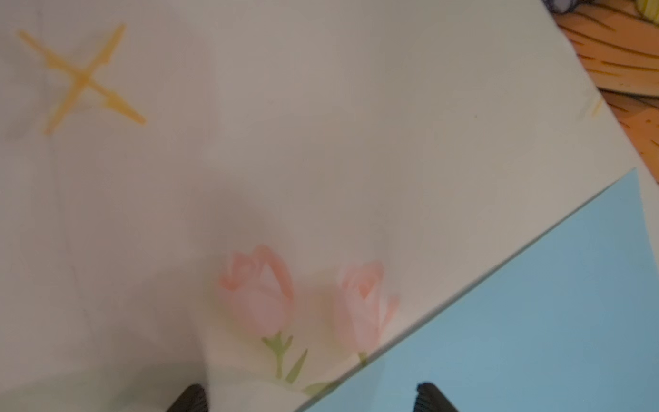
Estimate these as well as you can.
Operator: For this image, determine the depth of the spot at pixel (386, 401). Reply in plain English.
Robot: About 115 mm from the camera.
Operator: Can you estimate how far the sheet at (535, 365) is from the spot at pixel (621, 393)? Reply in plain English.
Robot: Around 68 mm, point to point.
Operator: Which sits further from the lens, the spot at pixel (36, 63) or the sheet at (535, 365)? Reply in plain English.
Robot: The sheet at (535, 365) is the more distant one.
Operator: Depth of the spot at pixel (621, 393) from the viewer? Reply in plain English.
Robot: The spot at pixel (621, 393) sits about 169 mm away.
